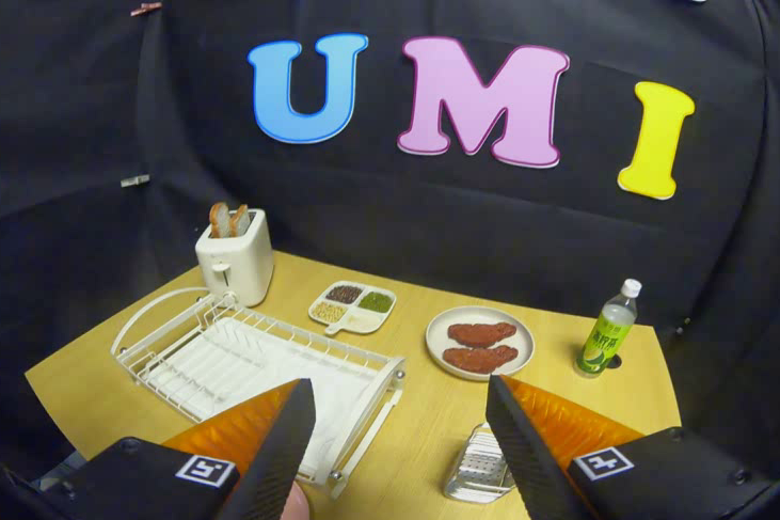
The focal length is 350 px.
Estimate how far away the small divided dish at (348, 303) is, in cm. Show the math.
Actual size ≈ 17.1 cm
Opposite edges: (309, 308), (392, 305)
Size in the image = √((392 - 309)² + (308 - 305)²) = 83 px
Depth = focal length · actual size / size in the image = 350 · 17.1 / 83 = 72.1 cm
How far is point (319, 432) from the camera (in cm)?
40.0
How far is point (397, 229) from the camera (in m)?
0.85
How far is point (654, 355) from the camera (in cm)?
54.0
